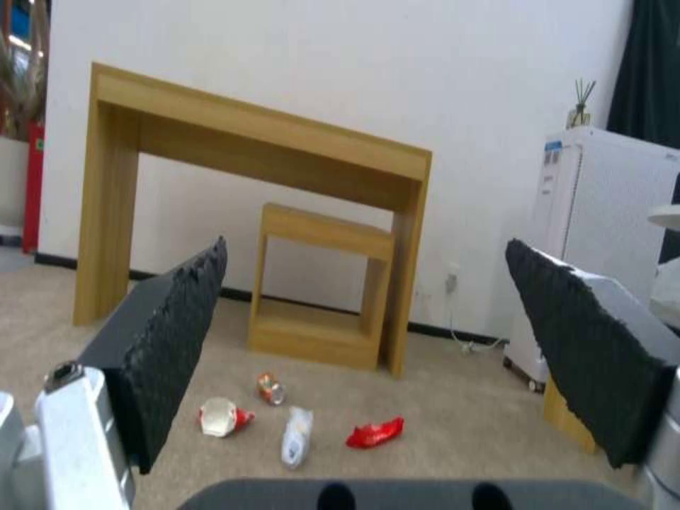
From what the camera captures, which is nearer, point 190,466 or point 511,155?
point 190,466

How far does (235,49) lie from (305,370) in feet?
4.529

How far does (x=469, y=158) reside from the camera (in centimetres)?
212.5

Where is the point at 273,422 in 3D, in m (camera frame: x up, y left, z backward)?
(-0.387, 0.214, -1.069)

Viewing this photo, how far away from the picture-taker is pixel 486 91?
2096 millimetres

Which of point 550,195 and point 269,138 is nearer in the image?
point 269,138

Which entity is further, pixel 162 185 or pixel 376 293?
pixel 162 185

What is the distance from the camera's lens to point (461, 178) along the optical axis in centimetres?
213.0

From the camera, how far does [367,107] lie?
6.608 ft

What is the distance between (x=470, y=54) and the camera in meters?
2.061

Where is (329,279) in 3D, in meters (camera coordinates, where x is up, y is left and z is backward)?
(-0.101, 0.077, -2.079)

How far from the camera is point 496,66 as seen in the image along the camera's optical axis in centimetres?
209.0

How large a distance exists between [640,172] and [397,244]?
1.186 m

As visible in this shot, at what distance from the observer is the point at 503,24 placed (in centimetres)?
207.0

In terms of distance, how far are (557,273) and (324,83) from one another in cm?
202.7

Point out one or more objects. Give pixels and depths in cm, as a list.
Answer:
- crushed cup [221, 417]: 97.2 cm
- white cabinet [595, 234]: 163.2 cm

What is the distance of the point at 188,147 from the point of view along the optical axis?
1.630m

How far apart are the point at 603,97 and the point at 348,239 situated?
6.490ft
